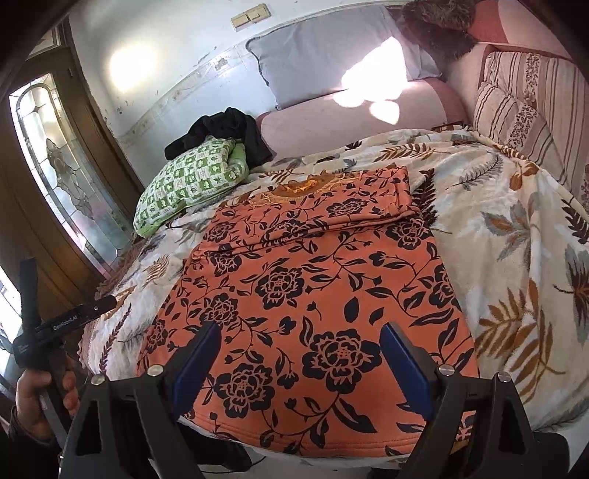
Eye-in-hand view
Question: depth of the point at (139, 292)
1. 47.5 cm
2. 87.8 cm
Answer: 1. 47.5 cm

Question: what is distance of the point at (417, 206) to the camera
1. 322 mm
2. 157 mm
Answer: 1. 322 mm

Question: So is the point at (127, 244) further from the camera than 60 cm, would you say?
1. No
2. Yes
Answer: 2. Yes

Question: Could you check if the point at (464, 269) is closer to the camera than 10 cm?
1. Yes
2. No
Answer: 2. No

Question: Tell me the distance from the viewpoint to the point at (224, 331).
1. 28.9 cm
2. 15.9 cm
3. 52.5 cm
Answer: 1. 28.9 cm

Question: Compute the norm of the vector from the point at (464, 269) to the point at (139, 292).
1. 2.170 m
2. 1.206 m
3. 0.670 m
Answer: 3. 0.670 m

